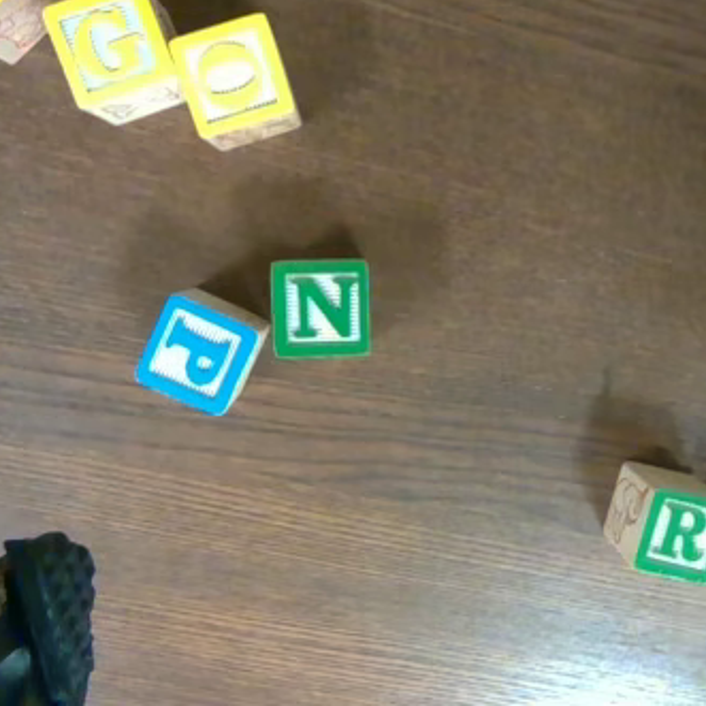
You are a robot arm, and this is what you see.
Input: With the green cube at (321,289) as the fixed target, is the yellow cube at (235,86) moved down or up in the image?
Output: Down
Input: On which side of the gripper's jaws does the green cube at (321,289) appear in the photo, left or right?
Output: Left
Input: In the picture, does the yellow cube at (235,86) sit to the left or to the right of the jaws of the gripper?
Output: Left
